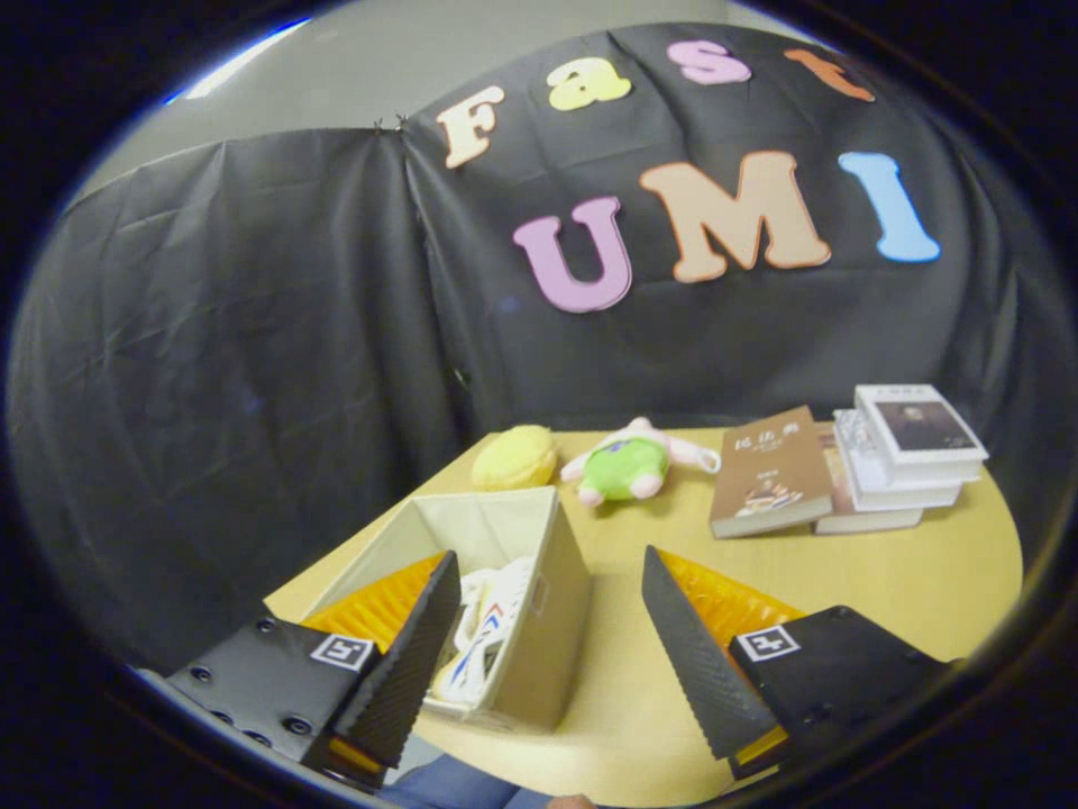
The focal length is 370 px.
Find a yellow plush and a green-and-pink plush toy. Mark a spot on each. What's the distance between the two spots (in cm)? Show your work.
Yellow plush: pixel (514, 456), depth ≈ 65.7 cm
Green-and-pink plush toy: pixel (629, 464), depth ≈ 53.0 cm
Offset in the image plane ≈ 18.2 cm
Depth offset = 65.7 − 53.0 = 12.7 cm
Straight-line distance = √(offset in the image plane² + depth offset²) = √(18.2² + 12.7²) = 22.2 cm
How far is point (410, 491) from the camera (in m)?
1.016
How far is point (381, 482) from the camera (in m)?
0.932
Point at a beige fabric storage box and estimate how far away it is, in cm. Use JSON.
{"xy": [555, 607], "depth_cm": 27.9}
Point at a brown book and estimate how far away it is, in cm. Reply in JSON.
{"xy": [769, 471], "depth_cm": 45.3}
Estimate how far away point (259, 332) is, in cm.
64.9
